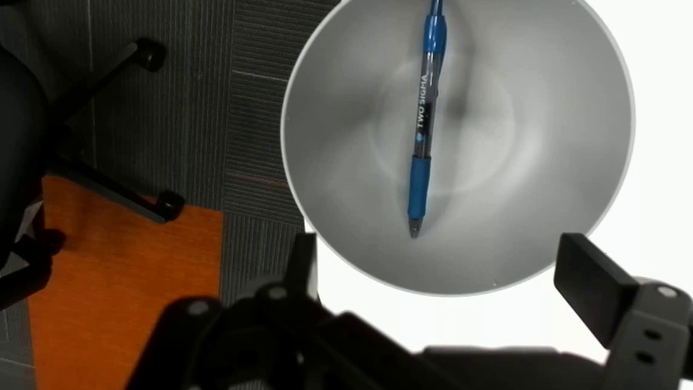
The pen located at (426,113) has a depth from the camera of 25.8 cm.
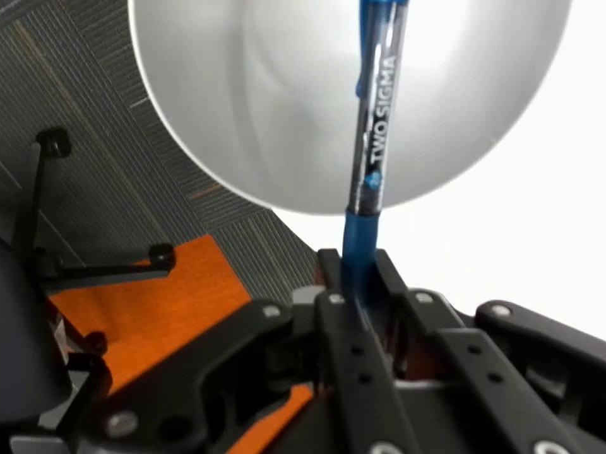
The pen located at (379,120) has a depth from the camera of 12.9 cm.
